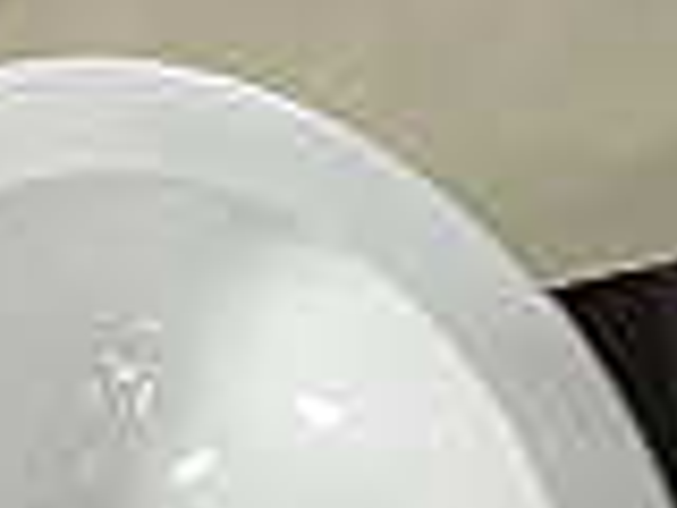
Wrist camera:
Q: Are the camera and the white bowl at column 156, row 393 more than 0.43 metres apart?
A: no
Q: Between the white bowl at column 156, row 393 and the surface at column 232, row 419, how far is it? (Unit: m)
A: Straight line: 0.020 metres.
Q: How far back from the surface at column 571, row 334 is the surface at column 232, row 419 along the optical axis? (Unit: m)
A: It's 0.069 metres farther away.
Q: Do you think the surface at column 427, row 436 or the surface at column 571, row 215 is closer to the camera?
A: the surface at column 427, row 436
Q: Tell me how far into the scene the surface at column 71, row 258 sits, measured from the camera. (Unit: m)
A: That's 0.186 metres.
Q: How far would I have to move to get from the surface at column 71, row 258 to the surface at column 571, row 215 in a straight line? (Unit: m)
A: Roughly 0.700 metres.
Q: is the camera less than 0.13 metres away from the surface at column 198, row 436
A: no
Q: Estimate the distance between the camera and the surface at column 571, row 114. (Unit: m)
A: Maybe 0.835 metres.
